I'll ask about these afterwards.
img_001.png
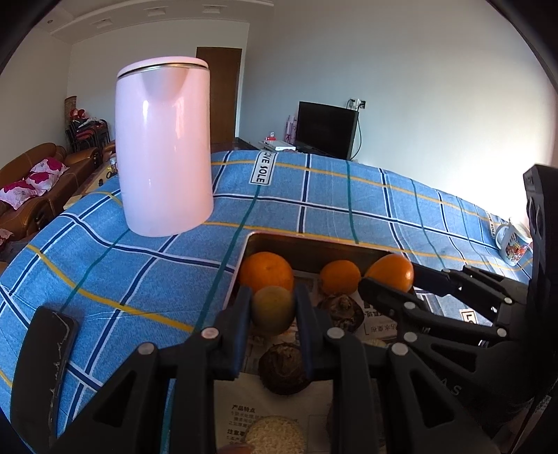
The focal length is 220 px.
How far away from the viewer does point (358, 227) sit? I'd estimate 0.308 m.
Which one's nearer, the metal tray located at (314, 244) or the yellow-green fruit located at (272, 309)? That would be the yellow-green fruit.
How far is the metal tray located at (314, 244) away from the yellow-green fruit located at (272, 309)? They're about 0.105 m apart.
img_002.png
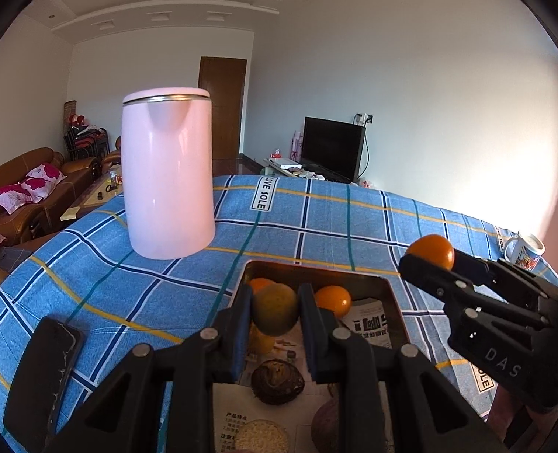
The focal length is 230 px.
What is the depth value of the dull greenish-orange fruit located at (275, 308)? Maybe 0.102 m.
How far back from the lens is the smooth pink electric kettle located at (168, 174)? Estimated at 0.233 m.
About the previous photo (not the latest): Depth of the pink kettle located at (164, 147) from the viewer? It's 0.193 m away.
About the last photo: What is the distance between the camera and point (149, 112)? It's 0.190 m away.
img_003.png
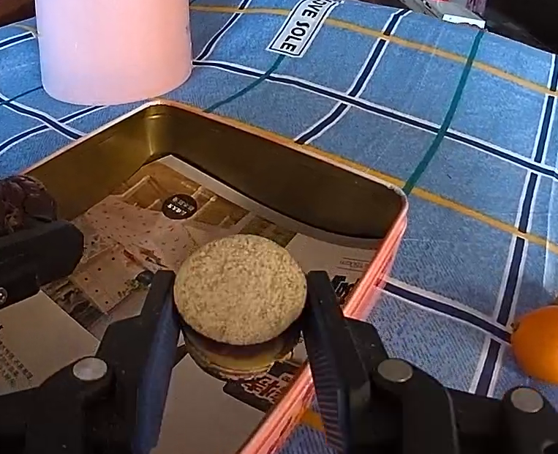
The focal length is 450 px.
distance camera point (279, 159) 0.215 m from the camera.
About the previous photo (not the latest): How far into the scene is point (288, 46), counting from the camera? Depth: 2.313 m.
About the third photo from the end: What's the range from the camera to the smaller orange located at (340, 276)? Looks like 0.179 m.
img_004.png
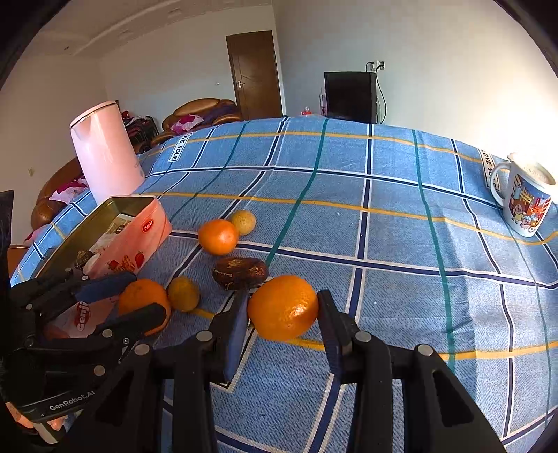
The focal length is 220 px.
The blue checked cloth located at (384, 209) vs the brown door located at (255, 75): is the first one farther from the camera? No.
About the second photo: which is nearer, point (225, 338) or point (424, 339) Closer: point (225, 338)
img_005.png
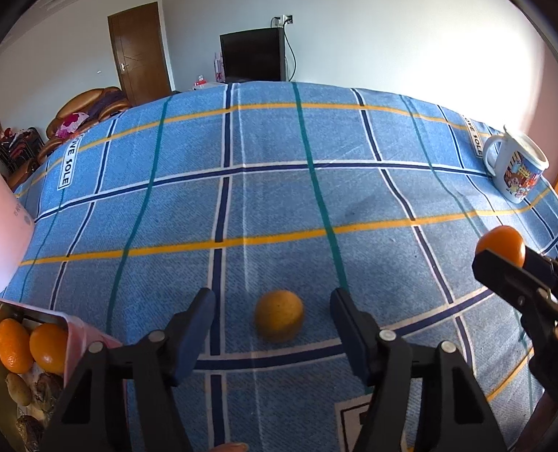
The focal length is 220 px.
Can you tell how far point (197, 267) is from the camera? I'd say 0.137 m.
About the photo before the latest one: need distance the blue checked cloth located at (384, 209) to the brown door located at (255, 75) Around 4.440 m, point to point.
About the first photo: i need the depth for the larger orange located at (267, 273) Approximately 0.167 m.
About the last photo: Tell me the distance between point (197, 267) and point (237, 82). It comes to 1.899 m.
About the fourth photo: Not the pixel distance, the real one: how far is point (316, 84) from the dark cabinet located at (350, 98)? Straight line: 1.168 m.
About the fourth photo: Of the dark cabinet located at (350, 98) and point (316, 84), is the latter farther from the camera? Yes.
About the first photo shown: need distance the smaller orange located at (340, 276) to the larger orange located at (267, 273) Roughly 0.065 m.
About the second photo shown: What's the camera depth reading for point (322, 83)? Maybe 1.934 m.
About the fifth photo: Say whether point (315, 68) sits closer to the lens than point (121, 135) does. No.
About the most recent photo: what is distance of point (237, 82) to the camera I'd say 1.554 m.
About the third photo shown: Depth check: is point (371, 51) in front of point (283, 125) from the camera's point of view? No.
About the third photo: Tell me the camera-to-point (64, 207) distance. Somewhere near 0.210 m.
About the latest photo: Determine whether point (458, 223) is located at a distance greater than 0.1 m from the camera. Yes.
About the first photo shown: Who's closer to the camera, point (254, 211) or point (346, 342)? Point (346, 342).
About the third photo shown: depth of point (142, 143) It's roughly 0.244 m from the lens.
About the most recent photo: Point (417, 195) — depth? 0.185 m or so.
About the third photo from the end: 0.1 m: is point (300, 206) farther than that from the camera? Yes.
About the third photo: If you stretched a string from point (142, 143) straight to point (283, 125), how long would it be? Looks like 0.108 m.
